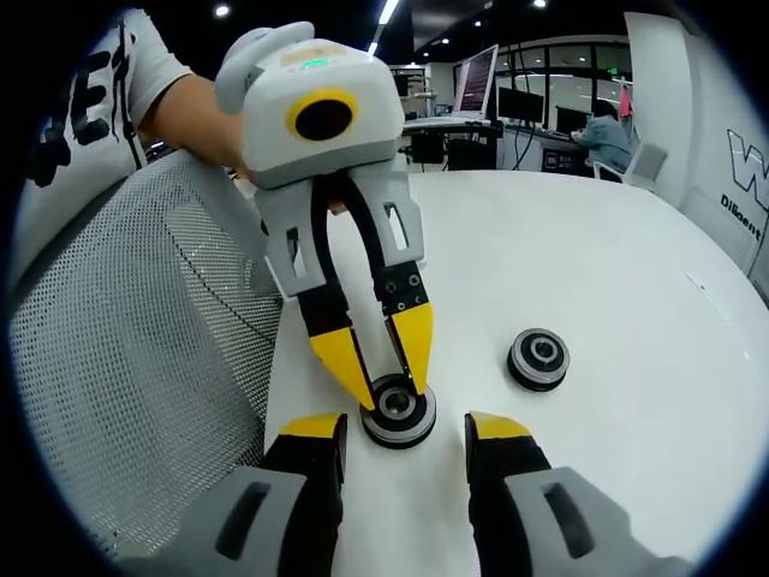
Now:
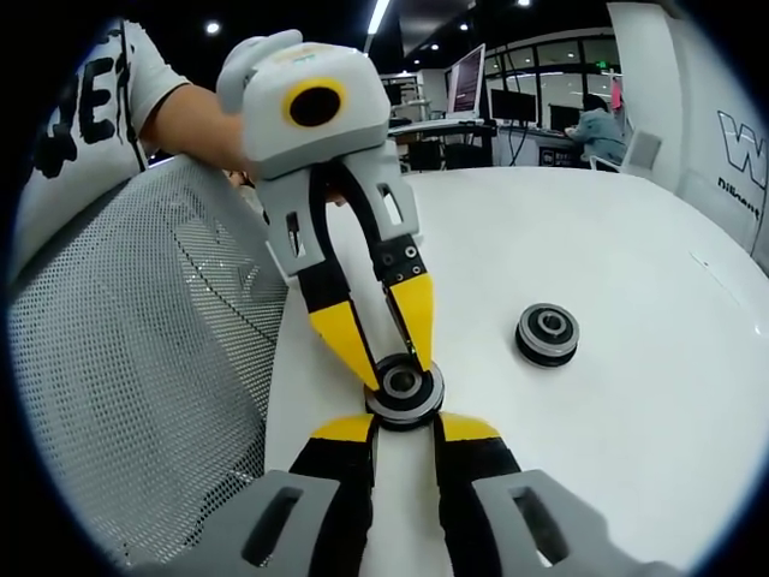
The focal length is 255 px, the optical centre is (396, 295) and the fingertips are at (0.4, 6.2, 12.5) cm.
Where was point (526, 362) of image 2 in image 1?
[516, 385]
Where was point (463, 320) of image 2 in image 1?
[458, 339]
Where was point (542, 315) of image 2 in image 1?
[535, 341]
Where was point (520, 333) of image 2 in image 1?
[512, 357]
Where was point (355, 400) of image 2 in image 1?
[352, 417]
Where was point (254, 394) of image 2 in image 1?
[252, 397]
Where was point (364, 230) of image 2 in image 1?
[367, 248]
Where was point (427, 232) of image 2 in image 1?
[430, 254]
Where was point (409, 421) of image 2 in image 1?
[402, 441]
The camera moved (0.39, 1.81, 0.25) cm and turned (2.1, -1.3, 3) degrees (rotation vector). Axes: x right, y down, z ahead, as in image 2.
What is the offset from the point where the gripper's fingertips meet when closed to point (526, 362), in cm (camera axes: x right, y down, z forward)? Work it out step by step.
Match in image 1: (516, 385)
Lens distortion: too large to triangulate
Estimated depth ≈ 13.8 cm
Right of the camera ≈ 8.0 cm
Down from the camera ≈ 4.1 cm
Offset = (right, down, depth) - fingertips = (8.0, 4.1, 13.8) - (0.4, 6.2, 12.5) = (7.6, -2.1, 1.3) cm
If I closed now, would that point be between the fingertips? no
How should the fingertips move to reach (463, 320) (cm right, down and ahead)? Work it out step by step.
Match in image 1: (458, 339)
Lens distortion: too large to triangulate
Estimated depth ≈ 17.4 cm
Right of the camera = (x - centre x) * depth / focal length = (463 - 396) * 17.4 / 255 = 4.6 cm
Down from the camera = (y - centre y) * depth / focal length = (320 - 295) * 17.4 / 255 = 1.7 cm
Offset = (right, down, depth) - fingertips = (4.6, 1.7, 17.4) - (0.4, 6.2, 12.5) = (4.2, -4.5, 4.9) cm
If I closed now, would that point be between the fingertips? no
